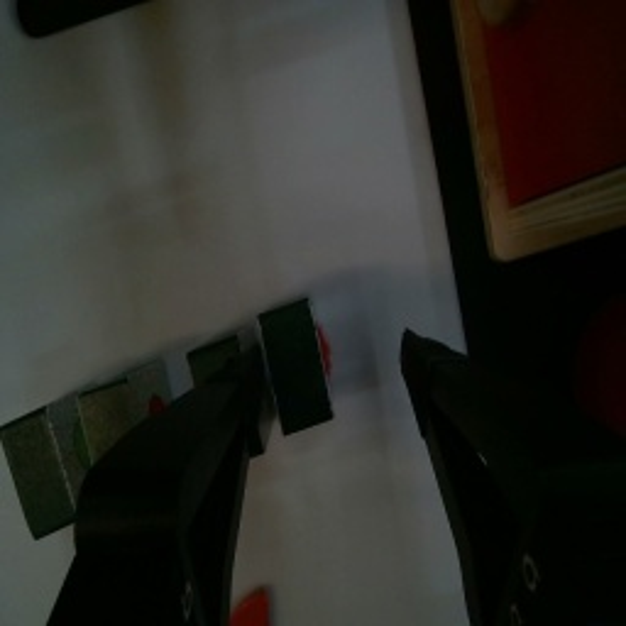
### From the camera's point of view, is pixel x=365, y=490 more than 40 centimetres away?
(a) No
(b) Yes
a

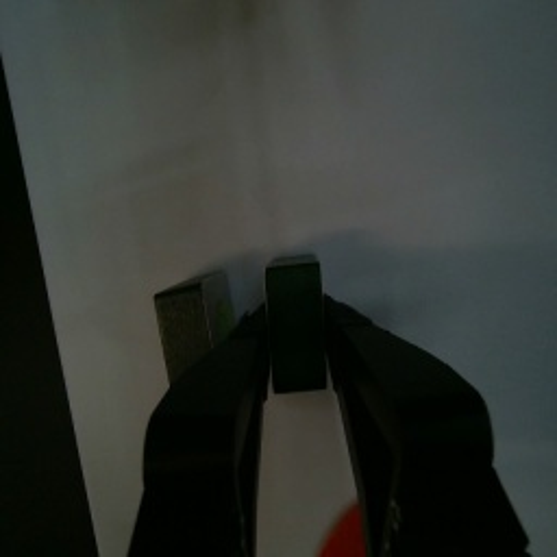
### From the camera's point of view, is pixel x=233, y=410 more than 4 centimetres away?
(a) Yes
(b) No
a

